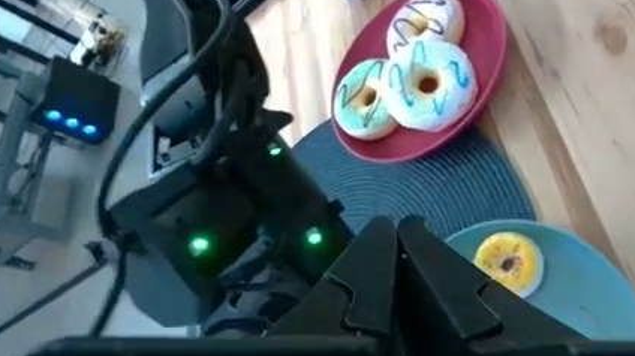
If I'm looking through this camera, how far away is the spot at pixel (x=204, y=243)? 26.1 centimeters.
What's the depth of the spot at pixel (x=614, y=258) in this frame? 30.8 centimeters.
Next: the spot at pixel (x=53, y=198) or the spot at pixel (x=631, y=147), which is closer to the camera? The spot at pixel (x=631, y=147).
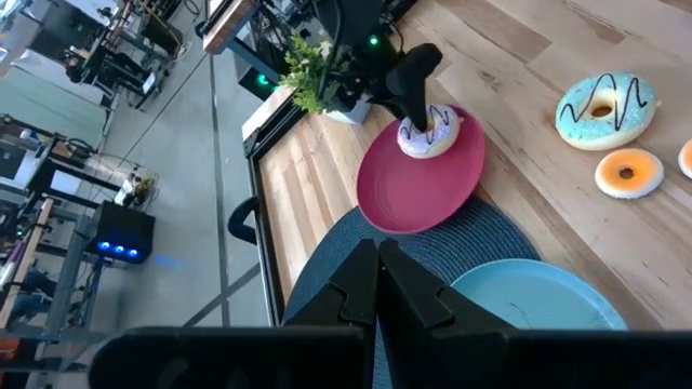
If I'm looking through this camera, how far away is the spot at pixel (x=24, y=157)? 355.4 centimeters.
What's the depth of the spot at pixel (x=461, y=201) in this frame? 43.2 centimeters.
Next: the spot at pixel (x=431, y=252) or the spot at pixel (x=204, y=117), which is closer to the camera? The spot at pixel (x=431, y=252).
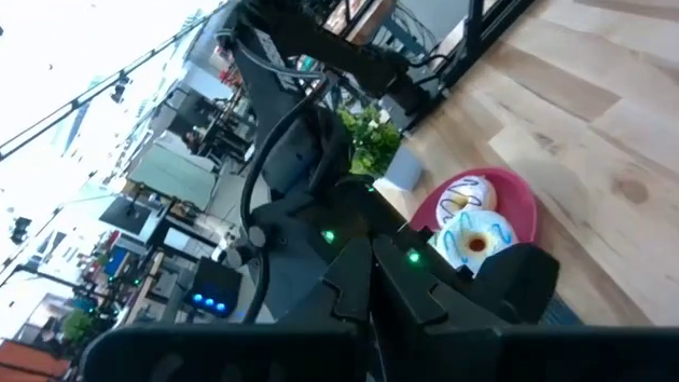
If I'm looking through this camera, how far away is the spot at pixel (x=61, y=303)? 357.2 centimeters.
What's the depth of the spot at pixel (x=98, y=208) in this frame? 428.5 centimeters.
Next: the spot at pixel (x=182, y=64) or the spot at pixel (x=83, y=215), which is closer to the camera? The spot at pixel (x=83, y=215).
